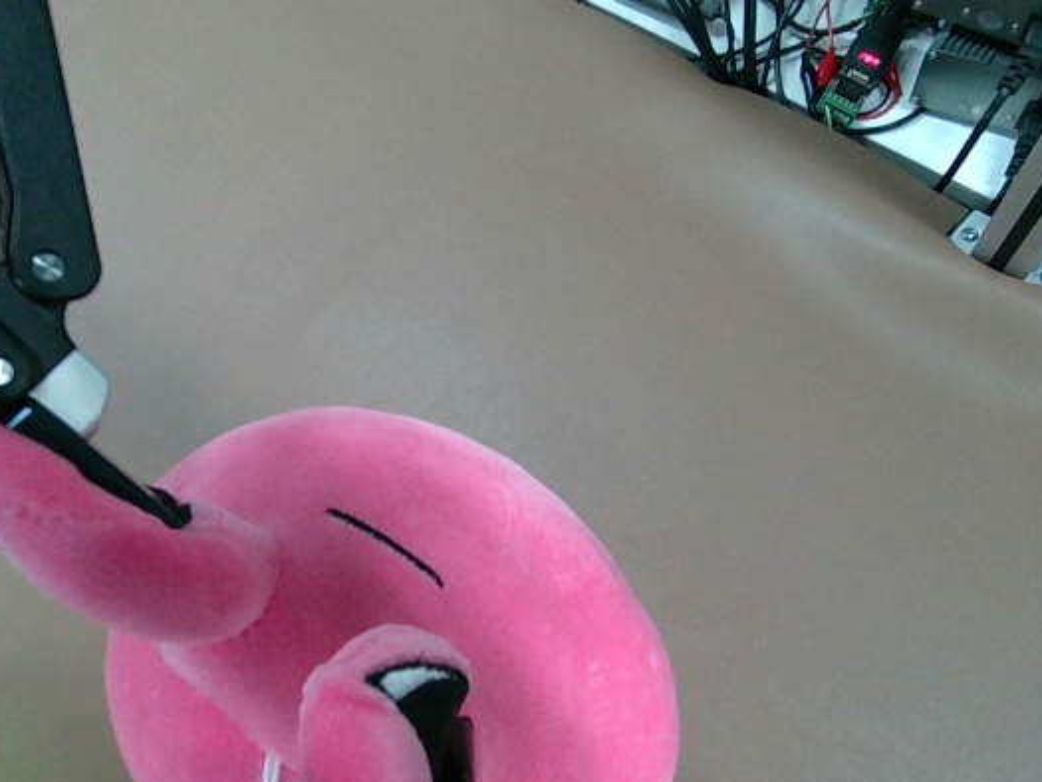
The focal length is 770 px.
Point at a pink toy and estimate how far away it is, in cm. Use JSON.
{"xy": [360, 544], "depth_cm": 18.4}
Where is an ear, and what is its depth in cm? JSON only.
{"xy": [197, 584], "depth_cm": 15.0}
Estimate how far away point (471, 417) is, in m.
0.632
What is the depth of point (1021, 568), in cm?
49.1
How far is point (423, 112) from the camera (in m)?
0.744
